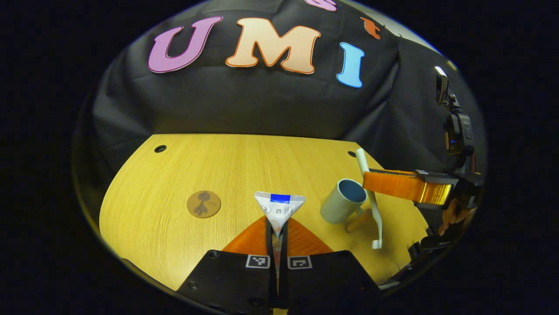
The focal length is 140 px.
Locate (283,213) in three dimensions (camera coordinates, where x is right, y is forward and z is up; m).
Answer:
(0.004, 0.126, -0.058)

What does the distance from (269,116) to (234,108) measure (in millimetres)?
157

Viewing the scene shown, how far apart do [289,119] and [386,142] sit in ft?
2.170

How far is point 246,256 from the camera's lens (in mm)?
66

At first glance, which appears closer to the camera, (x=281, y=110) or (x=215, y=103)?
(x=215, y=103)

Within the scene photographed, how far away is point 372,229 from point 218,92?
730 millimetres

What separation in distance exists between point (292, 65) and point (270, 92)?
16.4cm

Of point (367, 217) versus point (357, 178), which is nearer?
point (367, 217)

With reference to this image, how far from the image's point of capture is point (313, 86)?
52.7cm

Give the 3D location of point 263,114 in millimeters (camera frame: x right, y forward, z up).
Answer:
(-65, 562, 220)

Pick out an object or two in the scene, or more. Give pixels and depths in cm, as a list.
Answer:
- desk (244, 170): 40.9 cm
- wooden handle (358, 221): 22.9 cm
- cup (343, 206): 24.5 cm

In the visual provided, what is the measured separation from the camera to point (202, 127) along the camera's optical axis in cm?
51.7

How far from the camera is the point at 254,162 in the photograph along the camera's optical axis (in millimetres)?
449

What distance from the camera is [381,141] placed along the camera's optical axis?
73.8 centimetres

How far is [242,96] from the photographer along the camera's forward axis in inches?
19.06

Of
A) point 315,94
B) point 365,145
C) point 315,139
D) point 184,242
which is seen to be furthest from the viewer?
point 365,145

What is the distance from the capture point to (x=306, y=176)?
433mm

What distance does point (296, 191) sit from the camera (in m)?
0.371
